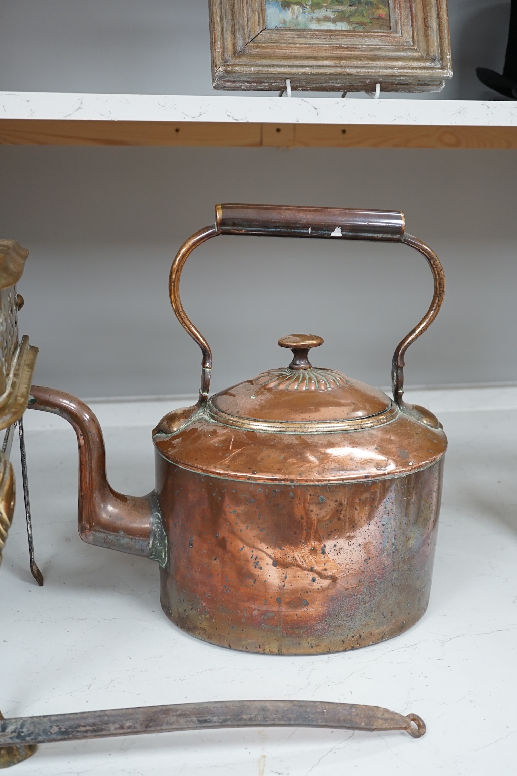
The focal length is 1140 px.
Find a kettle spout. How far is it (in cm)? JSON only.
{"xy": [96, 490], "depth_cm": 81.7}
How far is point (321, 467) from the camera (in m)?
0.754
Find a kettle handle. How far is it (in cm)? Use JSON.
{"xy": [318, 229], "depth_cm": 81.3}
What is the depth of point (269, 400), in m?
0.800
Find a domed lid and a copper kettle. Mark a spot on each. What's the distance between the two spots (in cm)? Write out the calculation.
Domed lid: at (301, 398), depth ≈ 79.9 cm
Copper kettle: at (283, 481), depth ≈ 74.9 cm
Offset in the image plane ≈ 5.6 cm
Depth offset = 79.9 - 74.9 = 5.0 cm
Distance = √(offset in the image plane² + depth offset²) = √(5.6² + 5.0²) = 7.5 cm
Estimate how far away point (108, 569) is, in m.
0.919
